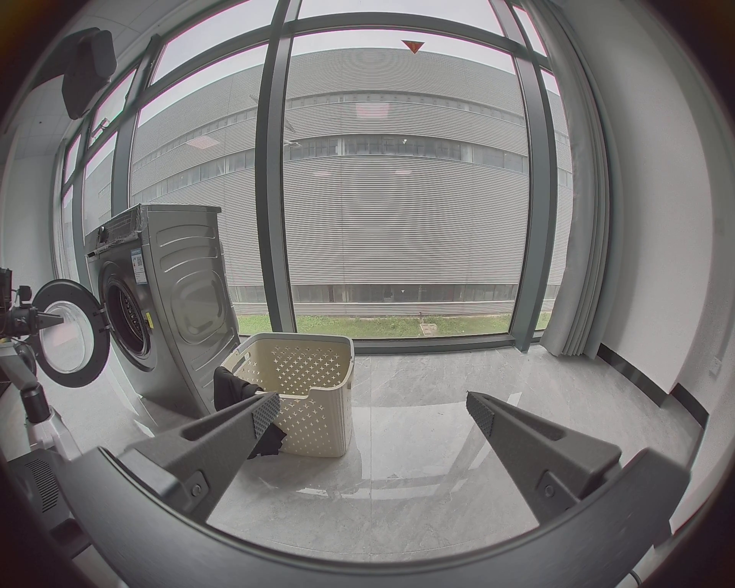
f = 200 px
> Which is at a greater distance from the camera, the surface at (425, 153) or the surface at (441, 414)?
The surface at (425, 153).
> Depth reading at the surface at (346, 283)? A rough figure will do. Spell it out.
One thousand seventy-five millimetres.
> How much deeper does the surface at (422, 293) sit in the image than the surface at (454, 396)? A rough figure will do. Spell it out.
Three hundred five millimetres.
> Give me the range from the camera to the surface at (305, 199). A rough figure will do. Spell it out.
Nine hundred thirty millimetres.
